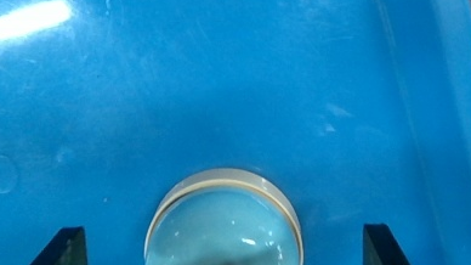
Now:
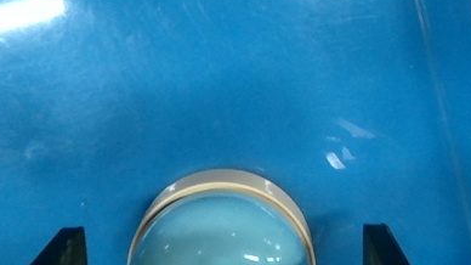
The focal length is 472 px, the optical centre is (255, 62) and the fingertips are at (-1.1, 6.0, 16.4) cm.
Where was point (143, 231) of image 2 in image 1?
[158, 221]
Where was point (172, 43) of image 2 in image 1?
[180, 62]
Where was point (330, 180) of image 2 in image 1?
[316, 174]
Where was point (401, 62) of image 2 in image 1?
[370, 62]
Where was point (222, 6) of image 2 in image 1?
[220, 30]
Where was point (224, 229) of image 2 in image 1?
[225, 218]
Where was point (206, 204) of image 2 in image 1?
[210, 198]
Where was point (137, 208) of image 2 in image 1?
[152, 202]
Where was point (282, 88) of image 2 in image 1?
[273, 96]
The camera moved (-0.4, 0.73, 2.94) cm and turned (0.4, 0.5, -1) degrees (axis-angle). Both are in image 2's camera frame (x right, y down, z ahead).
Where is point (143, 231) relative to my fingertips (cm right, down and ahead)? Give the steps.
Match in image 1: (158, 221)
Lens distortion: small
Corrected for the turn = (158, 221) rotated by (-0.4, -0.5, 1) degrees = (151, 223)
Shift in x = 151 - 143 = 8 px, too small to triangulate
Depth ≈ 15.3 cm
Right of the camera = (x - centre x) × depth / focal length = (143 - 255) × 15.3 / 472 = -3.6 cm
Down from the camera = (y - centre y) × depth / focal length = (231 - 62) × 15.3 / 472 = 5.5 cm
Offset = (right, down, depth) - fingertips = (-3.6, 5.5, 15.3) - (-1.1, 6.0, 16.4) = (-2.5, -0.5, -1.1) cm
Between the fingers? maybe
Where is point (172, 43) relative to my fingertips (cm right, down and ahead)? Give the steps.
Match in image 1: (180, 62)
Lens distortion: small
Corrected for the turn = (180, 62) rotated by (-0.4, -0.5, 1) degrees = (176, 64)
Shift in y = 64 - 43 = 21 px
Pixels from centre = 64 - 62 = 2 px
Depth = (focal length × move down - pixels from centre × move ahead) / shift = (472 × 0.73 - 2 × 2.94) / 21 = (344.56 - 5.88) / 21 = 338.68 / 21 = 16.1 cm
Right of the camera = (x - centre x) × depth / focal length = (172 - 255) × 16.1 / 472 = -2.8 cm
Down from the camera = (y - centre y) × depth / focal length = (43 - 62) × 16.1 / 472 = -0.6 cm
Offset = (right, down, depth) - fingertips = (-2.8, -0.6, 16.1) - (-1.1, 6.0, 16.4) = (-1.7, -6.6, -0.3) cm
Between the fingers? no
